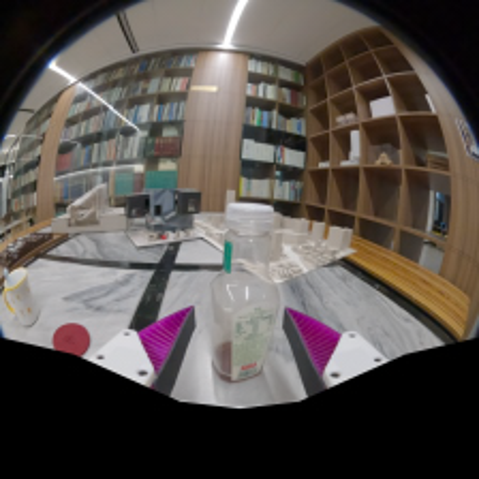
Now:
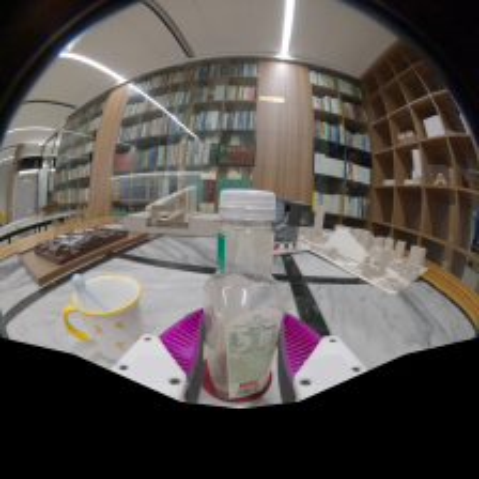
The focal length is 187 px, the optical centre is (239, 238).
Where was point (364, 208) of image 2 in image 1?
[297, 191]
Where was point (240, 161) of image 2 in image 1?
[167, 152]
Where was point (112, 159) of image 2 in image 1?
[55, 160]
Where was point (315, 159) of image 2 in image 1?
[243, 145]
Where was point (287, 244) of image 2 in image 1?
[179, 233]
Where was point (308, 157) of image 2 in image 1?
[236, 143]
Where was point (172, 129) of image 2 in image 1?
[106, 125]
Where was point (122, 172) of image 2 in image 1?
[63, 172]
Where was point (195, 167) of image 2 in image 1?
[125, 162]
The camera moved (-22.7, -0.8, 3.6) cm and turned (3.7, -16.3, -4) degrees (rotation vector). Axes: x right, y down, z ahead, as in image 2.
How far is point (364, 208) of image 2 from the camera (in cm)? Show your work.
Same point in image 1: (297, 191)
Lens distortion: too large to triangulate
Depth ≈ 222.6 cm
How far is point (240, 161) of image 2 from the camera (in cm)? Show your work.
Same point in image 1: (167, 152)
Lens distortion: too large to triangulate
Depth ≈ 220.8 cm
